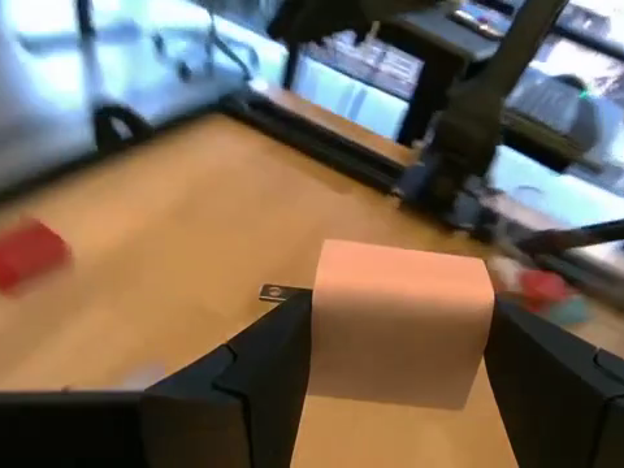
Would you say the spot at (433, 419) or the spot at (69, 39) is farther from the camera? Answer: spot at (69, 39)
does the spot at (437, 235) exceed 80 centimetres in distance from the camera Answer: nope
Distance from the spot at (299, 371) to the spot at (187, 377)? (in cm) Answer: 3.1
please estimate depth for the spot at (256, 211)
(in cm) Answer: 52.1
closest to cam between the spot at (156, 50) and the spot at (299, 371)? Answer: spot at (299, 371)
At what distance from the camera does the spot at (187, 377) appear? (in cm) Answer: 6.5
